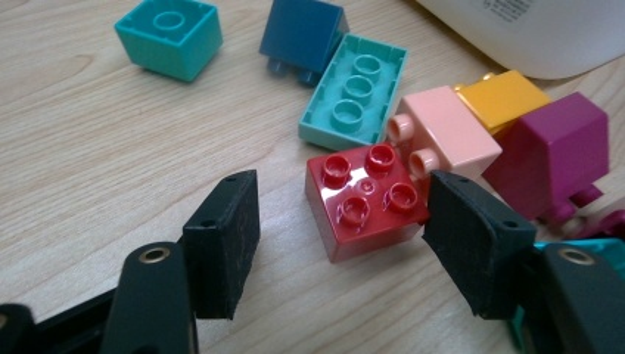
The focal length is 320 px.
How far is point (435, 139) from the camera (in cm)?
10.2
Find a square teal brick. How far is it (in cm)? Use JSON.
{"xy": [170, 30], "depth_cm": 13.6}
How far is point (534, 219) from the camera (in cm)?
11.9
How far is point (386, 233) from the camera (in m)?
0.100
